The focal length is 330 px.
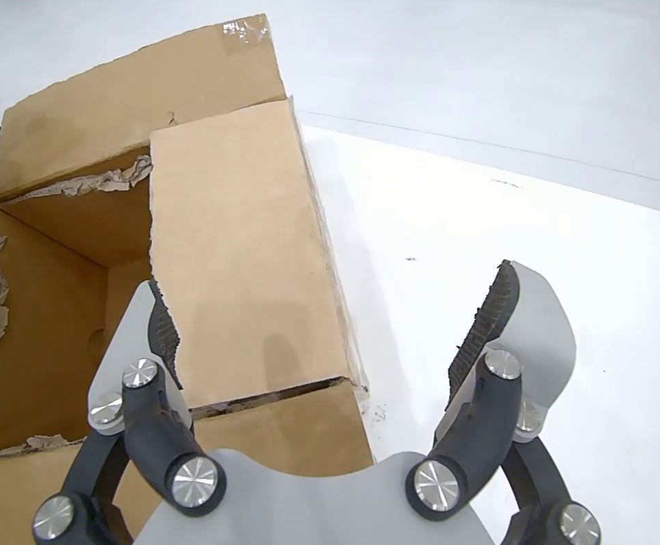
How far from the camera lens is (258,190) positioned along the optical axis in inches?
9.55

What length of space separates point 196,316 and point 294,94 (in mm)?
1432

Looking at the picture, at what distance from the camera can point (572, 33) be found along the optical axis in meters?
1.295

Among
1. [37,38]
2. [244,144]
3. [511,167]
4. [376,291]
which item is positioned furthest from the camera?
[37,38]

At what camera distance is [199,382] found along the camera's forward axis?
0.200 metres

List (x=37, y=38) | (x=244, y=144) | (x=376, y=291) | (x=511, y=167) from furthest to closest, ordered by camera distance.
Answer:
(x=37, y=38) > (x=511, y=167) > (x=376, y=291) > (x=244, y=144)

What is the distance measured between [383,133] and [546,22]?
963 millimetres

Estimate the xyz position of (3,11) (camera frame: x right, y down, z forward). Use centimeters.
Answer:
(-271.8, -217.3, 241.7)

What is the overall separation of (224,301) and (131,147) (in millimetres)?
175

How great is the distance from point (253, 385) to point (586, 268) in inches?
13.87

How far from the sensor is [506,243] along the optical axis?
1.187 ft

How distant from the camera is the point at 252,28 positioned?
0.302m

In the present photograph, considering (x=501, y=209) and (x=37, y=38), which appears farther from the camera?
(x=37, y=38)

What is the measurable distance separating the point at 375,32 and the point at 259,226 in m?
1.678

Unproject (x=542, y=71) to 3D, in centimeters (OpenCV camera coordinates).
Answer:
(83.8, -79.5, 123.8)

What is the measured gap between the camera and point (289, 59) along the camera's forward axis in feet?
4.933

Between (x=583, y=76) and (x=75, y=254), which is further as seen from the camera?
(x=583, y=76)

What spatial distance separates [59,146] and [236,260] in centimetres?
22.7

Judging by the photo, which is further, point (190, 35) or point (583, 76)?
point (583, 76)

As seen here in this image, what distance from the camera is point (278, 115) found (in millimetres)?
264

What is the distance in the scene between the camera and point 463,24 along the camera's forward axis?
1.416 meters

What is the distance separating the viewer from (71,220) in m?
0.331

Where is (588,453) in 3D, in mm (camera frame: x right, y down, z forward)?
(225, 160, 279)
